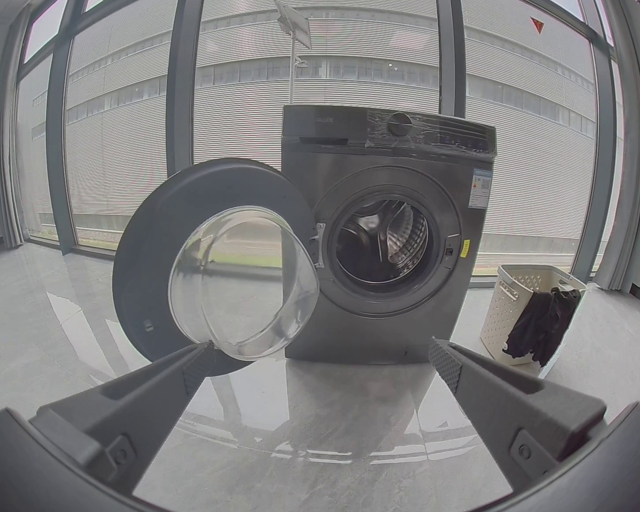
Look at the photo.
1. whats closer to the camera the open door located at (203, 261) or the washing machine located at (388, 233)
(a) the open door (b) the washing machine
(a) the open door
2. Report the point-to-point distance between the washing machine located at (388, 233) and the open door located at (203, 261).
(a) 10 in (b) 5 in (c) 20 in
(c) 20 in
3. Which is closer to the camera if you compare the point at (454, 150) and the point at (112, 184)?
(a) the point at (454, 150) (b) the point at (112, 184)
(a) the point at (454, 150)
4. Out of the point at (125, 146) and the point at (396, 322), which is closer in?
(a) the point at (125, 146) (b) the point at (396, 322)
(b) the point at (396, 322)
5. The point at (411, 235) closer than 10 in to the lens?
(a) Yes (b) No
(b) No
6. Where along the depth axis is the point at (443, 232), counting from the camera?
(a) 14 in (b) 24 in (c) 41 in
(b) 24 in
